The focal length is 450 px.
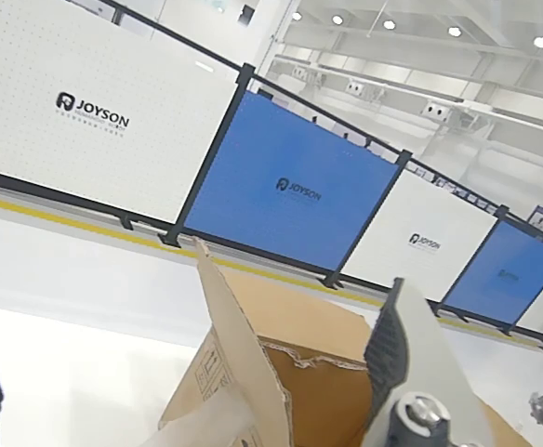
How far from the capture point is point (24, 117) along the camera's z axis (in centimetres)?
215.0

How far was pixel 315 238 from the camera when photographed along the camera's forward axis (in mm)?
3542

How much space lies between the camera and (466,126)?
8.637 m

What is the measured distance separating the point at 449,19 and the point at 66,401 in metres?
9.140

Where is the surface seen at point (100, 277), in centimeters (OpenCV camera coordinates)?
(-81.7, 25.9, 205.2)

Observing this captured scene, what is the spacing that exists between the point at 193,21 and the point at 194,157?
632.5 cm

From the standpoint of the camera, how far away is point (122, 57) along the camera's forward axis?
2271 mm

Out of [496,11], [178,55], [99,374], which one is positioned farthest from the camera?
[496,11]

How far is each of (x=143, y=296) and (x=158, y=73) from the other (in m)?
1.217

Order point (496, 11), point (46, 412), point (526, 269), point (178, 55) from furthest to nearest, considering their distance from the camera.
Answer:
point (496, 11) > point (526, 269) > point (178, 55) > point (46, 412)

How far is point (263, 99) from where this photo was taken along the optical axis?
9.156 ft

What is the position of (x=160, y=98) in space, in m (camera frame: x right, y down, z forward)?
(-0.611, -0.703, 2.472)

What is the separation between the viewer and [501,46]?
8.281 meters

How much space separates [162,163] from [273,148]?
0.744 meters

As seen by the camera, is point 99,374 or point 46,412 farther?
point 99,374

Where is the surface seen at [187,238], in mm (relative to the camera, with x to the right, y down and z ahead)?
(-554, 97, 2973)

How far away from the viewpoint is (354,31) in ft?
28.254

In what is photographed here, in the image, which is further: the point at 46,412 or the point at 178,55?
the point at 178,55

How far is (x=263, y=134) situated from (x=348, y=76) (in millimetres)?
5961

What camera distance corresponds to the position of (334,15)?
8.723 m

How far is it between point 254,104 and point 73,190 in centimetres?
119.4

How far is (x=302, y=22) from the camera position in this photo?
8.708m
